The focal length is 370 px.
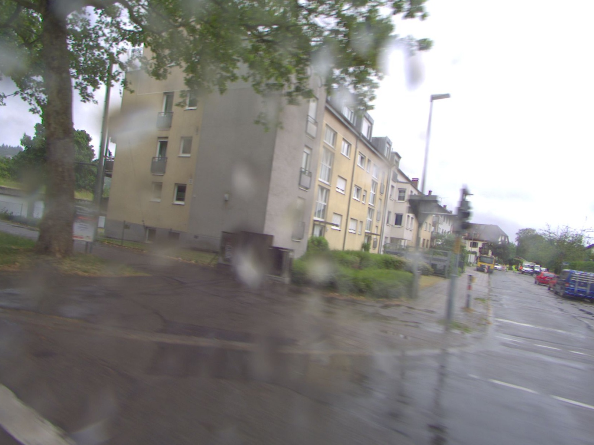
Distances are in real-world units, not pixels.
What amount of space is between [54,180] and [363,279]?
8.83m

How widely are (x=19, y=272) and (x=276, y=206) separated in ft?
38.7

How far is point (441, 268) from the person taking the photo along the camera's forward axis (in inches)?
1112

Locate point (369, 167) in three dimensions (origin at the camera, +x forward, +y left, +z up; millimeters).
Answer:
(33897, -6582, 4816)

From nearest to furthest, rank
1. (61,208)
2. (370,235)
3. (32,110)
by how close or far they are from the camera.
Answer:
(61,208) < (32,110) < (370,235)

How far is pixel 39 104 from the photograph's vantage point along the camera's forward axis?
12.7m

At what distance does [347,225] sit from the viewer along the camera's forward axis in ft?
98.6

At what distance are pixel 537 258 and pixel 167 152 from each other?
3202 inches

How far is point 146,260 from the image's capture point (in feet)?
39.1

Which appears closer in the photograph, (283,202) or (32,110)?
(32,110)

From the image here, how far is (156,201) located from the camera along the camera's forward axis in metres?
22.2

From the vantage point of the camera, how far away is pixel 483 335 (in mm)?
8690

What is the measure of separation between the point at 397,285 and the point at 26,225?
1958 centimetres

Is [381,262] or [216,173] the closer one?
[216,173]

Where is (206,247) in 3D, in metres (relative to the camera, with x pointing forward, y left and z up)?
(18.46, 4.59, -1.24)

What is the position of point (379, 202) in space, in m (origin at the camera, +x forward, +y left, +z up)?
(37.62, -8.32, 1.93)

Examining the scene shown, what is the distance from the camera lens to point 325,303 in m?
11.4

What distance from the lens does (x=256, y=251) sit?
38.7 feet

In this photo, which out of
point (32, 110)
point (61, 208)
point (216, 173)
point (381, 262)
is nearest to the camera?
point (61, 208)

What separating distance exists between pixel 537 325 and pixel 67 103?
14.1 metres

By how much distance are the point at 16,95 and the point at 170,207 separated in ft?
33.3

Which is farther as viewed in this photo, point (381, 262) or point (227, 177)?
point (381, 262)

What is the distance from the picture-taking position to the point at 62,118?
8.05 meters
